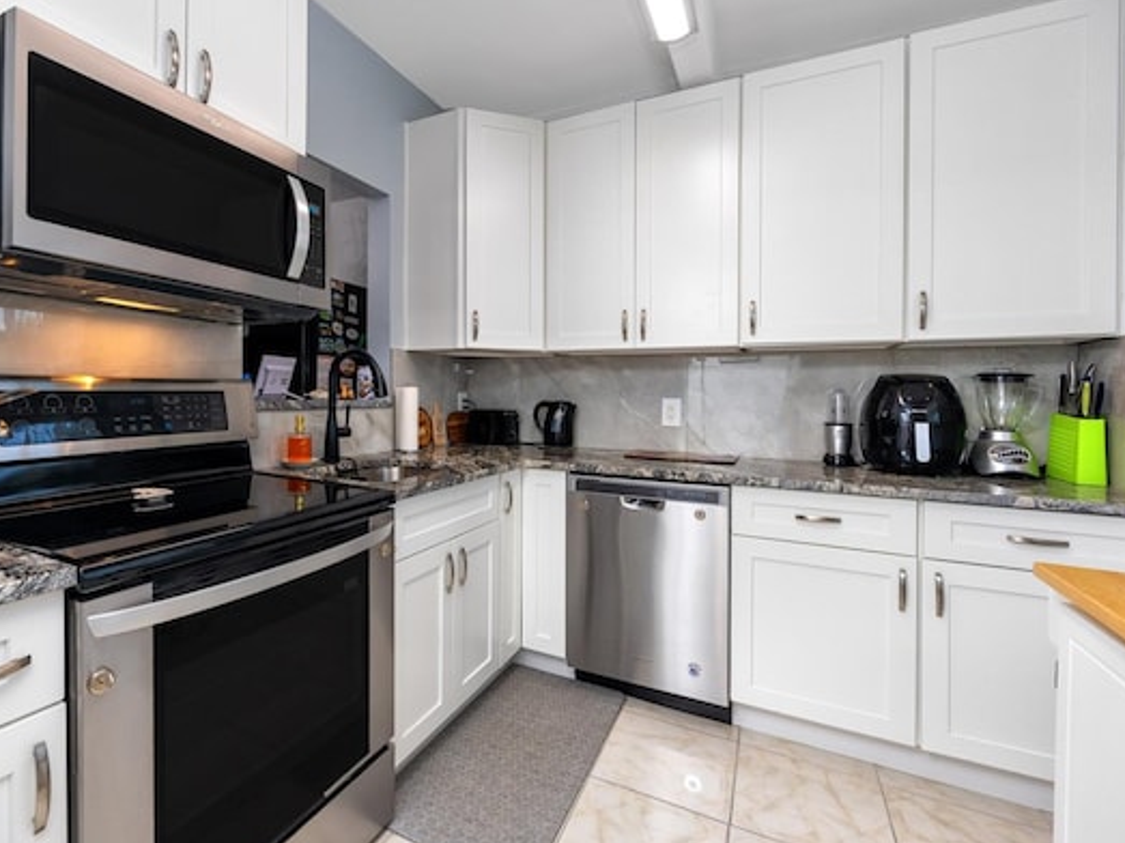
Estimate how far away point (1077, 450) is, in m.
1.704
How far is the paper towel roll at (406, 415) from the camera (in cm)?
236.3
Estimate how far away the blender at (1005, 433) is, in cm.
191.4
